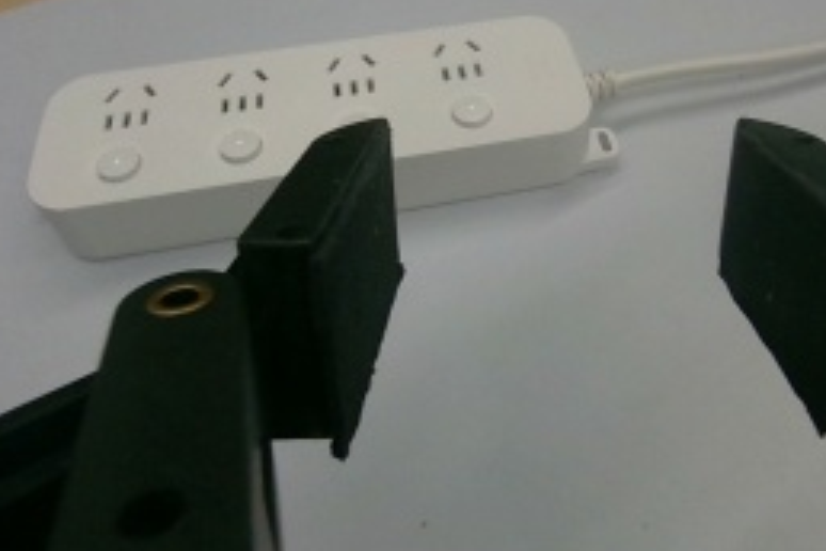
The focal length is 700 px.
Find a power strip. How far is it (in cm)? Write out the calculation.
Location: (168, 145)
Edge pixels: (31, 177), (584, 87)
Size in the image = sqrt((584 - 31)**2 + (177 - 87)**2) = 560 px
True size ~ 20.0 cm
Depth = focal length * true size / size in the image = 700 * 20.0 / 560 = 25.0 cm
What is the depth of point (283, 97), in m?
0.264
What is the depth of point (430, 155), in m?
0.249
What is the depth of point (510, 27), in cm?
28.9
